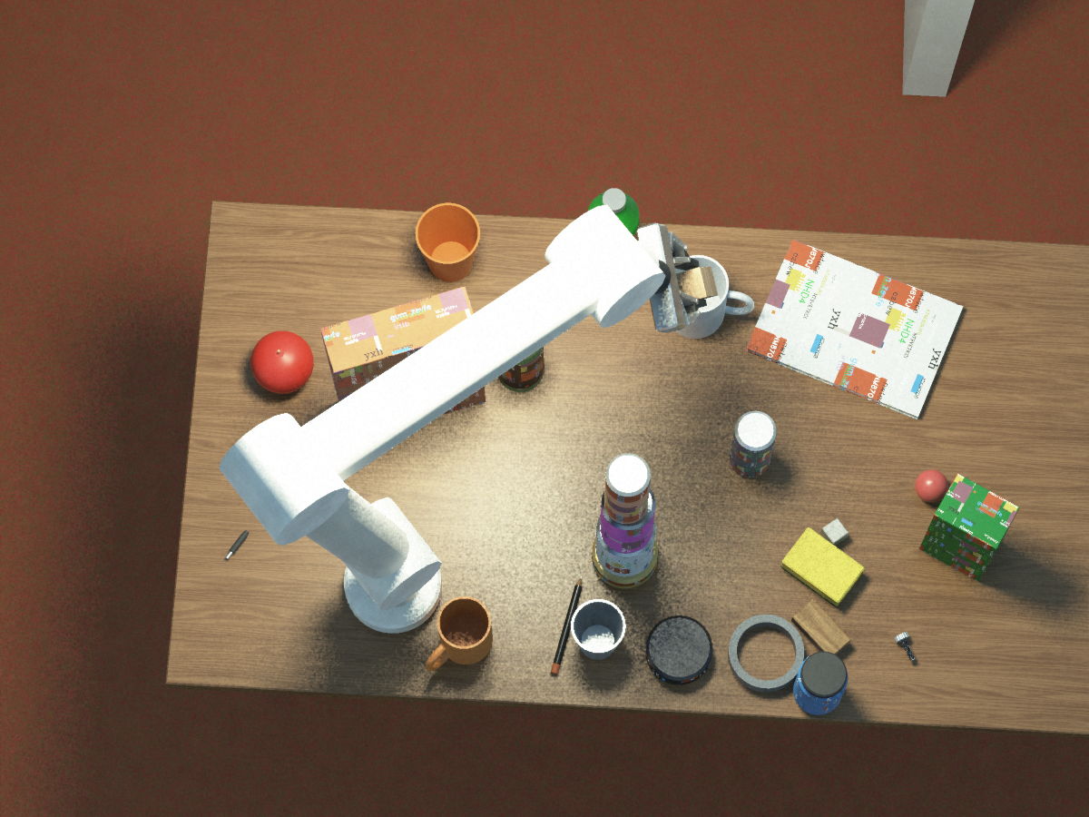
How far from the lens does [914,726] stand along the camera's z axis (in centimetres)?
389.9

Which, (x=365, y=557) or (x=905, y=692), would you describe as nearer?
(x=365, y=557)

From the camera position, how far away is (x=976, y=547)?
381.2 cm

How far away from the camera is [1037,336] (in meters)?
4.036

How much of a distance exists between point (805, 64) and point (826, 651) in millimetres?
1400

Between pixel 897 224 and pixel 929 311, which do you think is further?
pixel 897 224

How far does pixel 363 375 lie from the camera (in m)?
3.757

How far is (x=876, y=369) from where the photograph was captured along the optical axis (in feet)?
13.158

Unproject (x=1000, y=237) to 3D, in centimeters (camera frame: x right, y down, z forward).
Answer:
(73.2, -27.5, 489.5)

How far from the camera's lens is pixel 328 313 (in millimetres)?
4054

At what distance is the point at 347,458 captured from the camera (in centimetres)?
323.9

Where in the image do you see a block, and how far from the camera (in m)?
(834, 532), 3.935 m

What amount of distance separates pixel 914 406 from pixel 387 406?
0.977 meters

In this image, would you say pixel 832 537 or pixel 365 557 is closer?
pixel 365 557

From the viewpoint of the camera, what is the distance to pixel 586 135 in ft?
16.247

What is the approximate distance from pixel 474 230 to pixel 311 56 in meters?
1.095

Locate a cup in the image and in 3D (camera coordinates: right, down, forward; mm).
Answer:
[448,241], at (-128, -224, 4075)

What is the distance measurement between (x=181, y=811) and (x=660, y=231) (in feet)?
4.879

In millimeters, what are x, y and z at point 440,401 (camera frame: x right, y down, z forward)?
(-113, -7, 3310)
